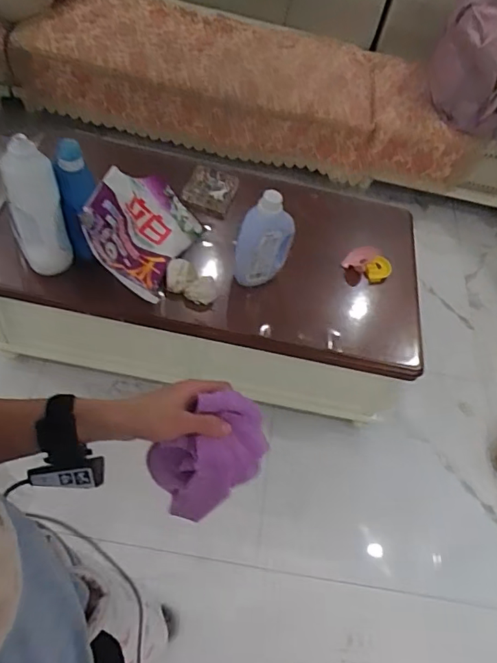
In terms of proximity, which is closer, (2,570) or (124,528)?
(2,570)

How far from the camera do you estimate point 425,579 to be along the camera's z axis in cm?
148.8

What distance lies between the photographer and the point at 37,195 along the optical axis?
121.7 cm

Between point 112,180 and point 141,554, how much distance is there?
102.2cm

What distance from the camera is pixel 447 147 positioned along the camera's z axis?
205.2cm

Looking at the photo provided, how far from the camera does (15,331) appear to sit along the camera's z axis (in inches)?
60.84

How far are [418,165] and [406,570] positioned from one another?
1.574 meters

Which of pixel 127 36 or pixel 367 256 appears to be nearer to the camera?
pixel 367 256

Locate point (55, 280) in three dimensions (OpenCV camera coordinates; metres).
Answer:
(-0.506, -0.134, 1.344)

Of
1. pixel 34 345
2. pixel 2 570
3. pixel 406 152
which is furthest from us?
pixel 406 152

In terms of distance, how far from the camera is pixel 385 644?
1363mm

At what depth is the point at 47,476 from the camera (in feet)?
1.670

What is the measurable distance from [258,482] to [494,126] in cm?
169.1

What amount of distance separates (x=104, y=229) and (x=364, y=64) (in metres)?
1.511

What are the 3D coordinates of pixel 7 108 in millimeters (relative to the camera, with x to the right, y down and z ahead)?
(-1121, -1035, 2376)

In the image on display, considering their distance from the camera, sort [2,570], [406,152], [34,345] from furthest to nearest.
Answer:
[406,152]
[34,345]
[2,570]

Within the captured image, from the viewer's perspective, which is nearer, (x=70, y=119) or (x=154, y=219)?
(x=154, y=219)

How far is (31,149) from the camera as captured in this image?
1.173m

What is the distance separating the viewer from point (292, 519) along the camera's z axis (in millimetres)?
1536

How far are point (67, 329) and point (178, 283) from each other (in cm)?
40.5

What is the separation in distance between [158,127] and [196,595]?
1853mm

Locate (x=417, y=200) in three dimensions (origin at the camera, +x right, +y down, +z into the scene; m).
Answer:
(0.775, -0.601, 2.352)

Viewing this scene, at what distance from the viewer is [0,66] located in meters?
2.208
